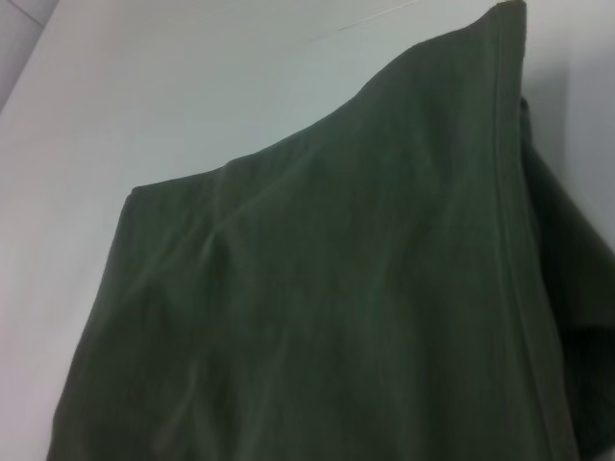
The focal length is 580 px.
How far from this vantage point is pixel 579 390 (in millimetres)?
202

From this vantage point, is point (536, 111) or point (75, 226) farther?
point (75, 226)

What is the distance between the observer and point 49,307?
1.495 ft

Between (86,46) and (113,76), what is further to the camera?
(86,46)

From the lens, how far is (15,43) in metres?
0.840

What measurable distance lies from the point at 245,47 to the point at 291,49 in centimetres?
5.9

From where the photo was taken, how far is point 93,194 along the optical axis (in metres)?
0.501

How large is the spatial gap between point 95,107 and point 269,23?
0.769 feet

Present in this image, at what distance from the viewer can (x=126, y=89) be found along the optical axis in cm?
56.3

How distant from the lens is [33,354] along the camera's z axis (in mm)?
439

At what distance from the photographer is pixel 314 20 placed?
41.3 cm

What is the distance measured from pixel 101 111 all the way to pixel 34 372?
266 millimetres

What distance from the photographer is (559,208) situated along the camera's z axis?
23.0cm

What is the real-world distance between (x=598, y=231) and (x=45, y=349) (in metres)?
0.378

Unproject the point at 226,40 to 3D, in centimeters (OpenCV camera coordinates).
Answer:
(-7.2, -15.8, 48.3)

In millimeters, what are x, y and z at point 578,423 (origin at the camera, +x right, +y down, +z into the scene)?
(90, 64, 199)

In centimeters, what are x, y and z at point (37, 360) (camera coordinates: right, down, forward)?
(-20.1, 9.4, 43.0)

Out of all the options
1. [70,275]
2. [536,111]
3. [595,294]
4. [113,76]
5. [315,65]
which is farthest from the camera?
[113,76]

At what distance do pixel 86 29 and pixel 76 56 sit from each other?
47 millimetres

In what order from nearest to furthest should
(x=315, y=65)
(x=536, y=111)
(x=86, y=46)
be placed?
(x=536, y=111) → (x=315, y=65) → (x=86, y=46)

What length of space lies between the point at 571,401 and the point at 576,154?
3.96 inches

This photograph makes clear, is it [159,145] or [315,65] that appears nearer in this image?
[315,65]

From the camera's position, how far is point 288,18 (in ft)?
1.432
